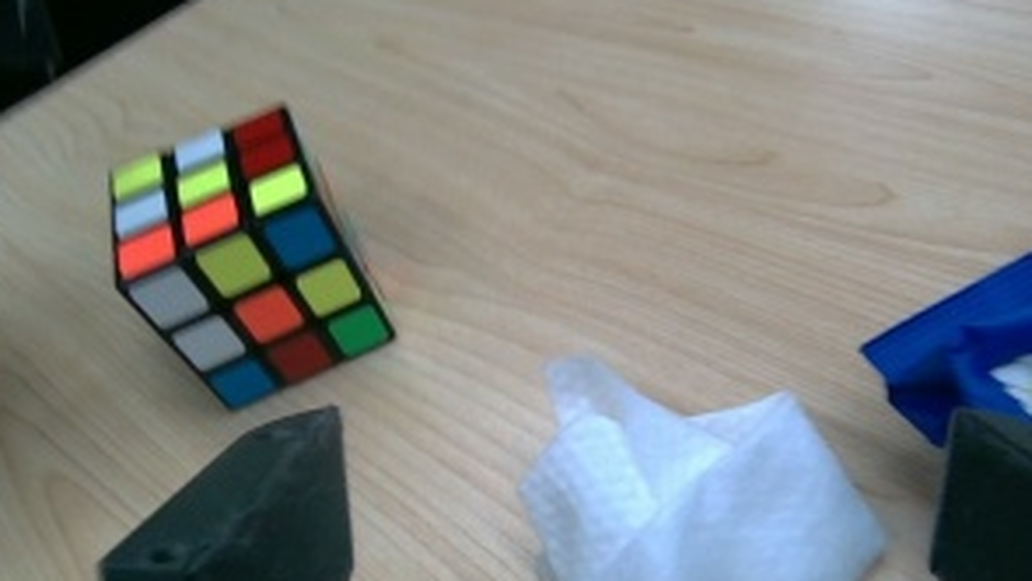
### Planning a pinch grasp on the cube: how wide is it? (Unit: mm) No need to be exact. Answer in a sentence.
Width-wise, the cube comes in at 57 mm.

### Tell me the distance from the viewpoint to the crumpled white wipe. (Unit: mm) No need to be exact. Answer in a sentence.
The z-distance from the camera to the crumpled white wipe is 148 mm.

